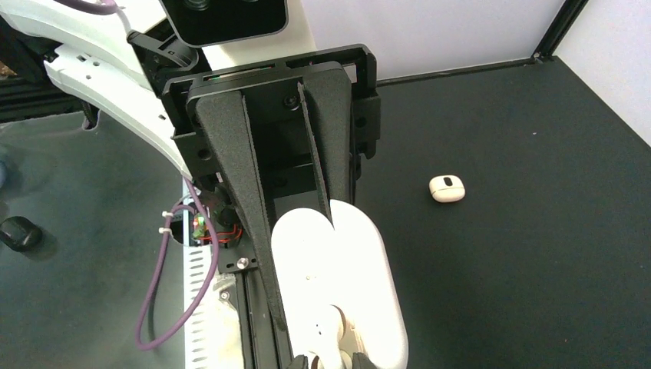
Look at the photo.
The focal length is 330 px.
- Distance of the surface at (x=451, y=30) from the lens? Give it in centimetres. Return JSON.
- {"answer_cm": 71.7}
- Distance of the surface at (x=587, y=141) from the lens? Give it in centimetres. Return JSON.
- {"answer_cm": 61.5}
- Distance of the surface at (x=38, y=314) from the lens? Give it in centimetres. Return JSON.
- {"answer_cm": 43.3}
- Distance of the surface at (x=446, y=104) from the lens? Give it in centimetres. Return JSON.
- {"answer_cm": 66.7}
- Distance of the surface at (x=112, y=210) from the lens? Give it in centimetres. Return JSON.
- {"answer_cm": 52.2}
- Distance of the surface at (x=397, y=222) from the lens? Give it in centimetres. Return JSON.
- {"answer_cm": 51.7}
